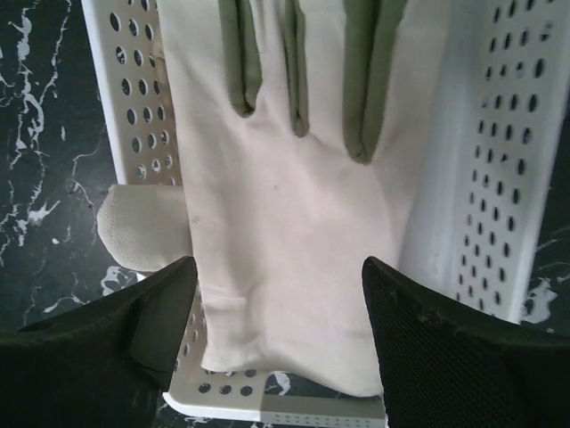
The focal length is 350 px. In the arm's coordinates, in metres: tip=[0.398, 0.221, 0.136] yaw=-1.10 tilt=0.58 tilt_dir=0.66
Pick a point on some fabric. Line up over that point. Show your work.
Fabric: at (288, 216)
Going straight down, the gripper lands at: (294, 219)
Gap right in the picture ≈ -0.005 m
Gap up in the picture ≈ 0.001 m
Picture right, in the arm's axes = (cos(yaw), sin(yaw)) = (cos(-1.10), sin(-1.10)) = (0.454, -0.891)
Picture up, in the arm's axes = (-sin(yaw), cos(yaw)) = (0.891, 0.454)
Move = gap right * picture right + gap up * picture up = -0.005 * (0.454, -0.891) + 0.001 * (0.891, 0.454) = (-0.001, 0.005) m
Target = tip + move = (0.398, 0.221) + (-0.001, 0.005) = (0.397, 0.226) m
Distance to move = sqrt((-0.001)^2 + 0.005^2) = 0.005 m
Lined up before the move (within 0.02 m)? 0.005 < 0.02, so yes
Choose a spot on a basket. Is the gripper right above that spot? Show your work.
Basket: at (497, 115)
Going straight down, the gripper lands at: (294, 219)
Gap right in the picture ≈ 0.110 m
Gap up in the picture ≈ 0.061 m
Picture right, in the arm's axes = (cos(yaw), sin(yaw)) = (cos(-1.10), sin(-1.10)) = (0.454, -0.891)
Picture up, in the arm's axes = (-sin(yaw), cos(yaw)) = (0.891, 0.454)
Move = gap right * picture right + gap up * picture up = 0.110 * (0.454, -0.891) + 0.061 * (0.891, 0.454) = (0.104, -0.070) m
Target = tip + move = (0.398, 0.221) + (0.104, -0.070) = (0.502, 0.151) m
Distance to move = sqrt(0.104^2 + (-0.070)^2) = 0.125 m
Lined up (within 0.02 m)? 0.125 >= 0.02, so no
